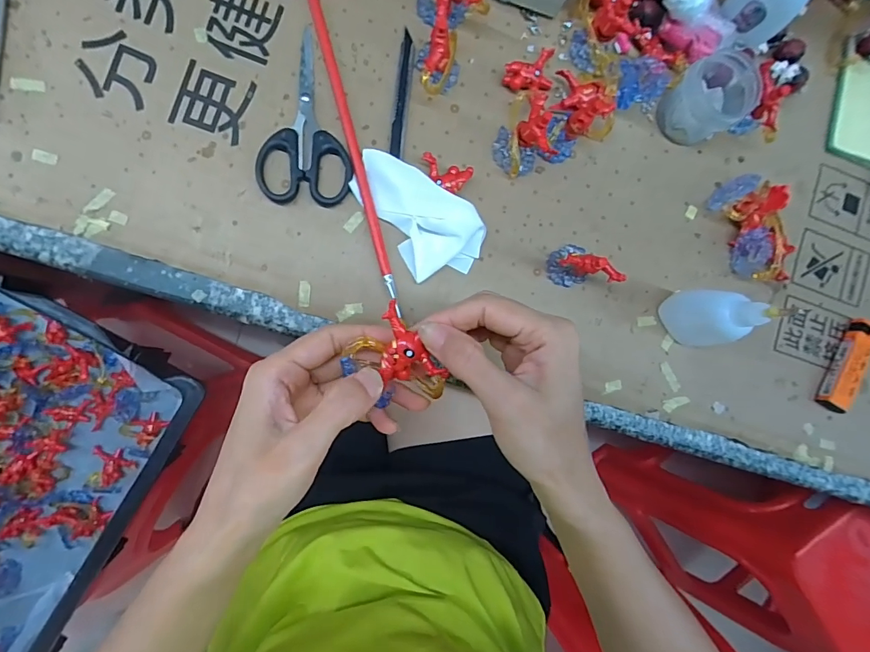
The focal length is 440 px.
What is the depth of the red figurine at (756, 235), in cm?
35.5
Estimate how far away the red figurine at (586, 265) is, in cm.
32.4
